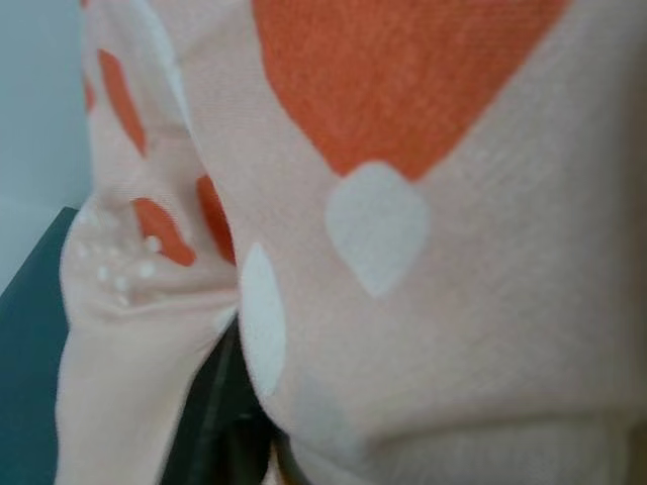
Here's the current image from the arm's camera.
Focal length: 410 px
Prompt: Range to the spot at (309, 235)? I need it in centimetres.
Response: Its depth is about 6.2 cm.

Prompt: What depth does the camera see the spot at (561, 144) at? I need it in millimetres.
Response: About 55 mm from the camera.

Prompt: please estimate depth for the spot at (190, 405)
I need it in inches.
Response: Around 2.7 in.

